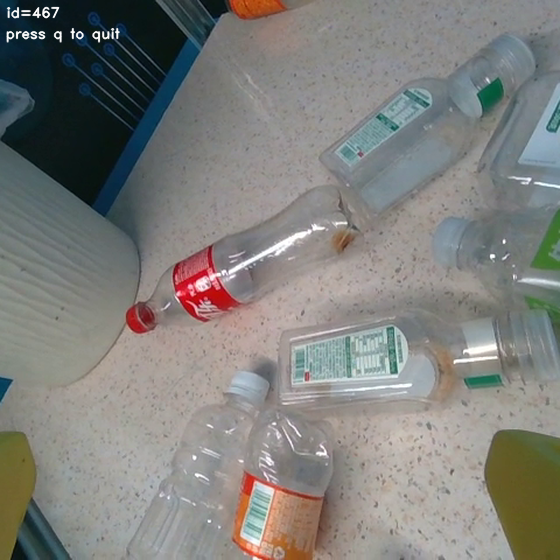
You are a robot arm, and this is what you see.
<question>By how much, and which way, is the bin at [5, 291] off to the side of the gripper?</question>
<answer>Left by 22.8 cm</answer>
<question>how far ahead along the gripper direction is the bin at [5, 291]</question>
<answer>29.9 cm</answer>
